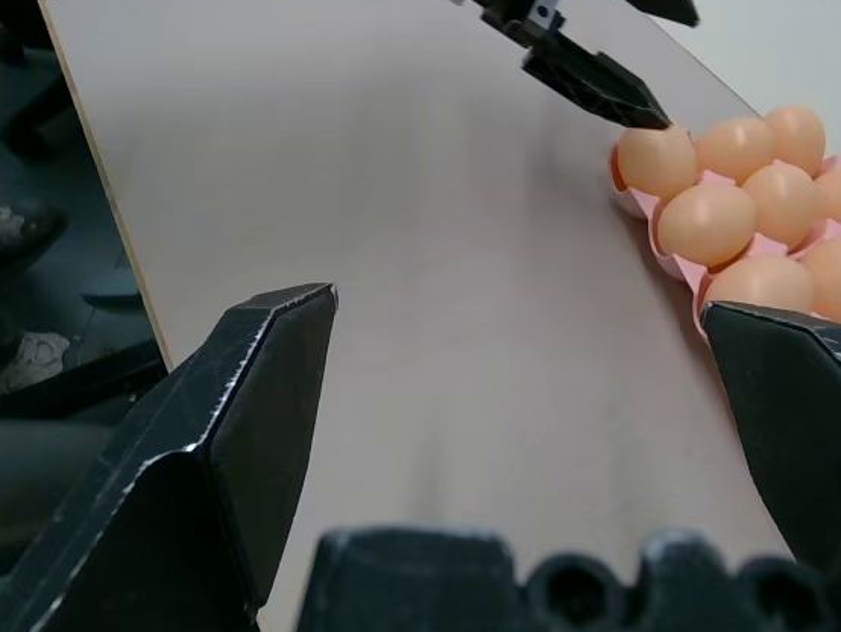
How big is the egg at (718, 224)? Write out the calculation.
Physical span ≈ 4.7 cm
Edge pixels: (658, 224), (755, 224)
Span in pixels = 755 - 658 = 97 px
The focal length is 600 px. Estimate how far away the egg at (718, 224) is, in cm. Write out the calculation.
Depth = focal length · physical span / span in pixels = 600 · 4.7 / 97 = 29.1 cm
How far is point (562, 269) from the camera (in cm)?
30.8
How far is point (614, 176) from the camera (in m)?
0.327
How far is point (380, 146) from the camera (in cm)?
33.8
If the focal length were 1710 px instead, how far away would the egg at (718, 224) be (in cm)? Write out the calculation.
Depth = focal length · physical span / span in pixels = 1710 · 4.7 / 97 = 82.9 cm
